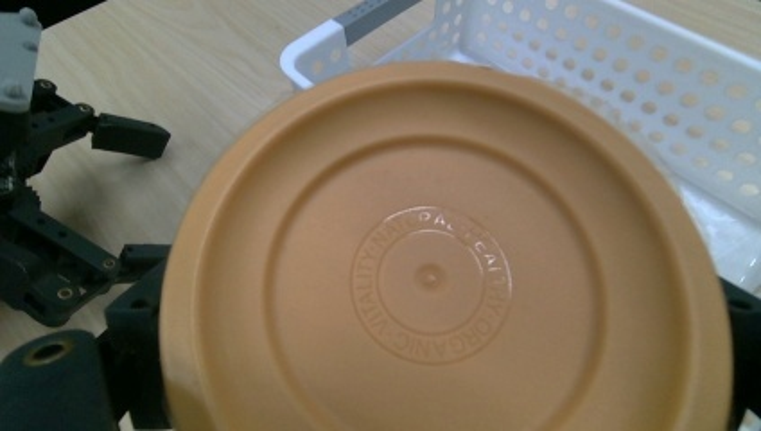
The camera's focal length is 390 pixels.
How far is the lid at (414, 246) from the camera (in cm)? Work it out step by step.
Real size ≈ 9.2 cm
Edges: (174, 246), (702, 246)
Apparent size = 702 − 174 = 528 px
Depth = focal length × real size ÷ apparent size = 390 × 9.2 ÷ 528 = 6.8 cm
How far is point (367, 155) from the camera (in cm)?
8.1
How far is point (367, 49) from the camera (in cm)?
32.1
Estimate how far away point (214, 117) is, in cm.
29.0
